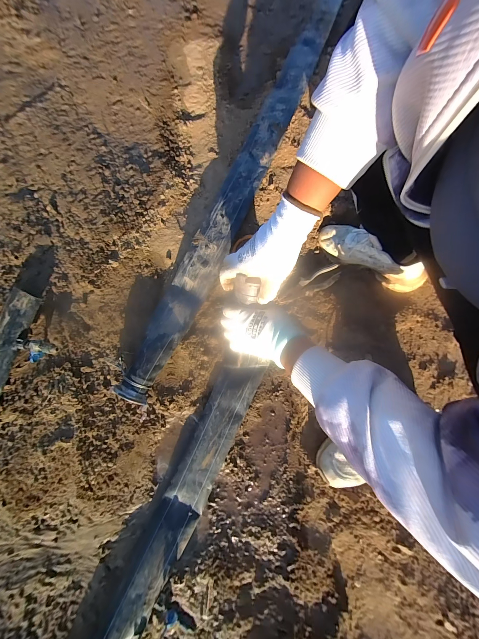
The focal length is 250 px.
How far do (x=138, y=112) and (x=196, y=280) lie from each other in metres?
0.61

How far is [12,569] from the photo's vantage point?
1.681 feet

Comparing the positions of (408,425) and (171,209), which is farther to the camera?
(171,209)

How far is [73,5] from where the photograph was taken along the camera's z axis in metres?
0.88

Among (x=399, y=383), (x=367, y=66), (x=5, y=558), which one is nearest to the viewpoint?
(x=367, y=66)

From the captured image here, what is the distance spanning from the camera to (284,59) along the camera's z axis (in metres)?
0.83

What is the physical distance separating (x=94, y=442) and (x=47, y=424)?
0.371ft

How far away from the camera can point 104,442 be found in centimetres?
56.3

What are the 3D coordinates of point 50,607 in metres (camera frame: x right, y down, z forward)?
(-0.388, 0.590, 0.507)

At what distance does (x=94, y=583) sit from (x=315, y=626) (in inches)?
18.94

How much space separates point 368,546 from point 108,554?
580 mm

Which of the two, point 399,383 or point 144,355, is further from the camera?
point 144,355

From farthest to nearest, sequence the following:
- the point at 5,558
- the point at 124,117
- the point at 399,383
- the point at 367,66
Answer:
the point at 124,117, the point at 5,558, the point at 399,383, the point at 367,66

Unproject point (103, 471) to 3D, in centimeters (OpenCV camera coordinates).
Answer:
(-30.4, 34.0, 55.1)

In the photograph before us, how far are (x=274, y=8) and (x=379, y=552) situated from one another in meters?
1.74

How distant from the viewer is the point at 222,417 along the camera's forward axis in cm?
56.5

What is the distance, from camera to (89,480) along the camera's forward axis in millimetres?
545

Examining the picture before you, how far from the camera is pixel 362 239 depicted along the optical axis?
630 mm

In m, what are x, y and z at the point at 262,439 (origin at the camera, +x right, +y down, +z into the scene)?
(0.055, 0.289, 0.594)

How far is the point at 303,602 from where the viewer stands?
1.775 feet

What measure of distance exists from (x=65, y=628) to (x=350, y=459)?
0.70m

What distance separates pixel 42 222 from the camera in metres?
0.68

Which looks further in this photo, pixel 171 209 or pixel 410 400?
pixel 171 209
